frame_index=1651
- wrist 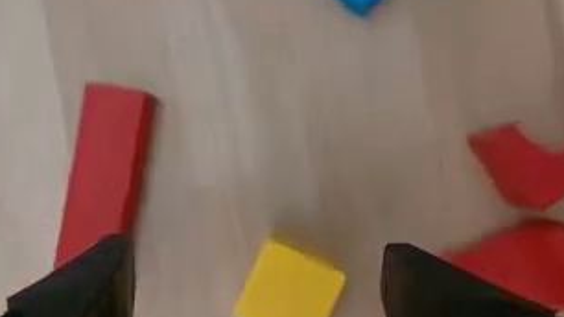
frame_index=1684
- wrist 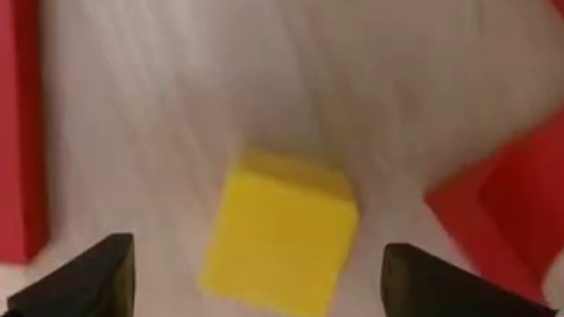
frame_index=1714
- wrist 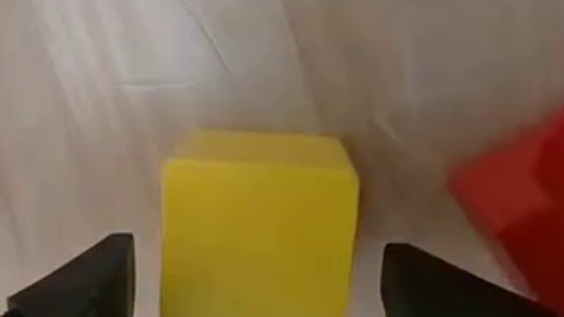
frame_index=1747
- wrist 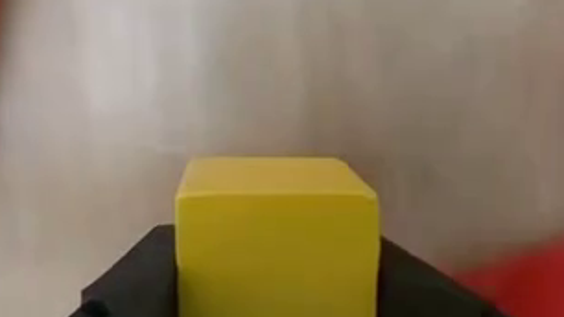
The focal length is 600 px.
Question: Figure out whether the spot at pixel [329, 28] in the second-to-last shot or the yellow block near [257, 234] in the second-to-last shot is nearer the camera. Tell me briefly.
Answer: It looks like the yellow block near [257, 234] in the second-to-last shot is nearer.

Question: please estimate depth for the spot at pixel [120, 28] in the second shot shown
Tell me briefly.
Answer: It's 15.2 cm away.

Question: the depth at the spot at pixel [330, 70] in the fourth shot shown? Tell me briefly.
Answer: It's roughly 12.7 cm from the lens.

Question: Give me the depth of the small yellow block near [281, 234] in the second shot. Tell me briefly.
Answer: Maybe 13.1 cm.

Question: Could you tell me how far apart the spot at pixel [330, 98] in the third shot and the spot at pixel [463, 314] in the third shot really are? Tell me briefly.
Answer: Best guess: 5.0 cm.

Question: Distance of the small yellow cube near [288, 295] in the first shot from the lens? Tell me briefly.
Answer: The depth is 20.3 cm.

